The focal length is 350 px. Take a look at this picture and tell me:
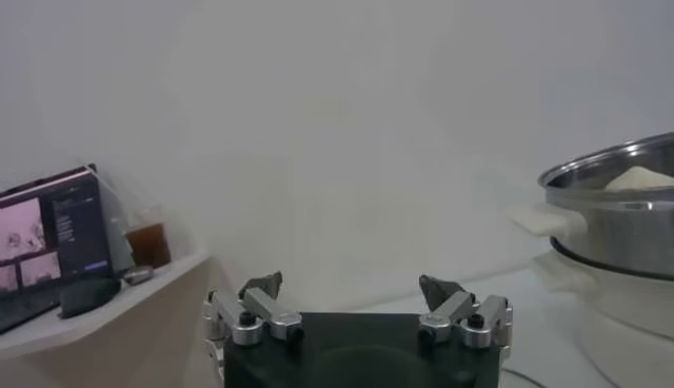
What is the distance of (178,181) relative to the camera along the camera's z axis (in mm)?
724

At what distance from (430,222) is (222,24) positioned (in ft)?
1.835

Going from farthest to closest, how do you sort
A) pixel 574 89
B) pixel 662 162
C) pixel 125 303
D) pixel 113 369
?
pixel 113 369, pixel 574 89, pixel 125 303, pixel 662 162

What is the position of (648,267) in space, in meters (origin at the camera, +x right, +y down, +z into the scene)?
(0.246, 0.053, 0.272)

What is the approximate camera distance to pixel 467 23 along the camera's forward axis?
2.045 feet

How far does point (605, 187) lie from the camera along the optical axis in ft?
1.378

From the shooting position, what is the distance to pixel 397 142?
26.23 inches

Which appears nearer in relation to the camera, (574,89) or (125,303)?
(125,303)

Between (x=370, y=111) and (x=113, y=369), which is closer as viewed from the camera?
(x=370, y=111)

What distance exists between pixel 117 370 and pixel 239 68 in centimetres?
74.3

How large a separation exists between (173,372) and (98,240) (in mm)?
342

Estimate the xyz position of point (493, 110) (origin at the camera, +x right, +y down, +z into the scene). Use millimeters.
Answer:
(289, -165, 639)

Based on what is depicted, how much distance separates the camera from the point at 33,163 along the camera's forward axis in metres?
0.754

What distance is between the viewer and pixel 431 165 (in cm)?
66.5

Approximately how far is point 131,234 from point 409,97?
23.40 inches

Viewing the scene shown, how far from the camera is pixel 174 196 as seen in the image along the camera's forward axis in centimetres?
72.9

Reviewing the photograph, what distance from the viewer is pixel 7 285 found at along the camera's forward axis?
739mm

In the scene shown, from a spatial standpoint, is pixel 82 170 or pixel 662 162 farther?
pixel 82 170

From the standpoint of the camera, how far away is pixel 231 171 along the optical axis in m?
0.708

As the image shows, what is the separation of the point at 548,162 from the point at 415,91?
281mm

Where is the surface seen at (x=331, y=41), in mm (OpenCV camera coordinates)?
(-11, -298, 654)

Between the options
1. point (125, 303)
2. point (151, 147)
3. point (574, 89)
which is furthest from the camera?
point (151, 147)

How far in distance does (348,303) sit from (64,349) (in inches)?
27.07
